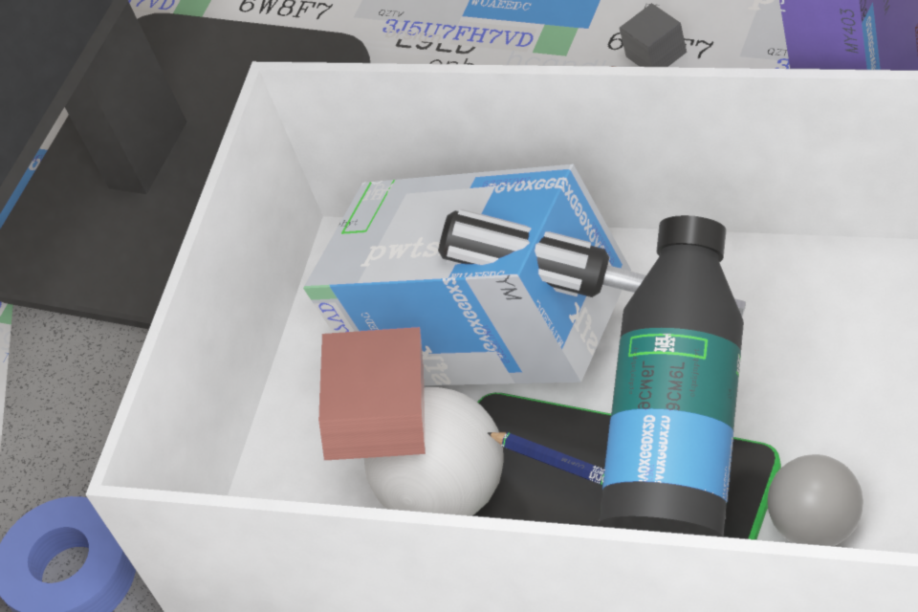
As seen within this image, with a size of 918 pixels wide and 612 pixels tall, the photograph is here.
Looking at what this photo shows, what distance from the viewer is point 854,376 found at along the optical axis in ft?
3.39

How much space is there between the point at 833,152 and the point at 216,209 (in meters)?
0.30

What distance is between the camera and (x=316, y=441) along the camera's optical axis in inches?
42.68

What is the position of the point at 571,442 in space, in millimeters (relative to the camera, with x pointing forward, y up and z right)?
(1038, -66, 54)

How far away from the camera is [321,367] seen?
0.98 meters

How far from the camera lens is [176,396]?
1015 millimetres

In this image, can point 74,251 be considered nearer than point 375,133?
No

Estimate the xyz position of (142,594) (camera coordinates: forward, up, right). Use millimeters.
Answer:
(1055, -142, -156)

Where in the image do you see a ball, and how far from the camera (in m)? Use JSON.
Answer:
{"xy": [815, 501], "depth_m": 0.950}

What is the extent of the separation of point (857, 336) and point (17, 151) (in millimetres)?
425

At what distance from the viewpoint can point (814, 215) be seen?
1.08m

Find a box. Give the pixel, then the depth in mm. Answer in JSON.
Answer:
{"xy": [469, 300], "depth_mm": 1003}

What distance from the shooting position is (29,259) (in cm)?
119.8

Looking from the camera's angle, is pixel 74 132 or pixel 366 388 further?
pixel 74 132

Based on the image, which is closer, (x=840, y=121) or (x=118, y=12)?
(x=840, y=121)

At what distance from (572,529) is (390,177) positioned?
313 millimetres

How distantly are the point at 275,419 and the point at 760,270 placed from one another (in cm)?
25.8

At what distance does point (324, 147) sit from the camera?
112.7cm

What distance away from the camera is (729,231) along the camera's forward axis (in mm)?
1105
